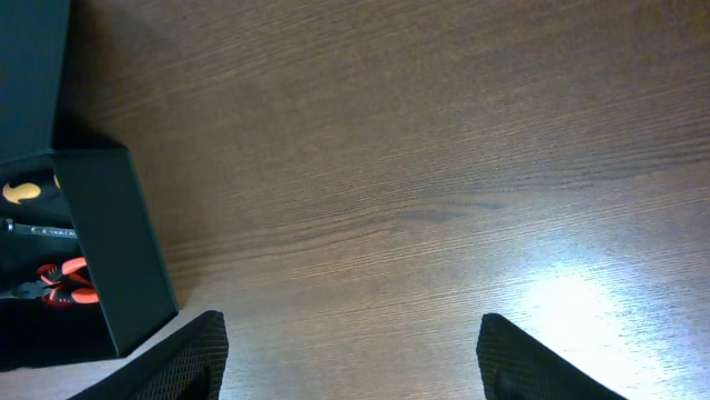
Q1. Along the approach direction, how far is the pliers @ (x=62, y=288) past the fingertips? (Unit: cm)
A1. 23 cm

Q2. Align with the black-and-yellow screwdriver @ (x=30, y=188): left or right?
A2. left

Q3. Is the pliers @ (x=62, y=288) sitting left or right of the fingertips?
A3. left

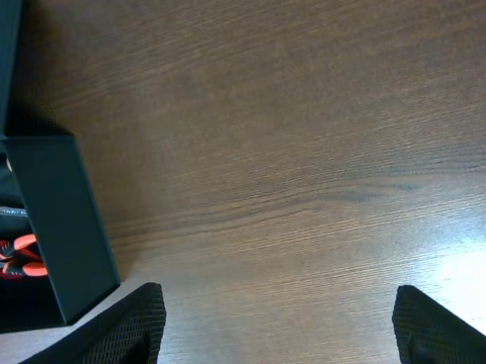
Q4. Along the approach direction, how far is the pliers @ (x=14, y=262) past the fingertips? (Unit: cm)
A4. 22 cm

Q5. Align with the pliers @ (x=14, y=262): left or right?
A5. left

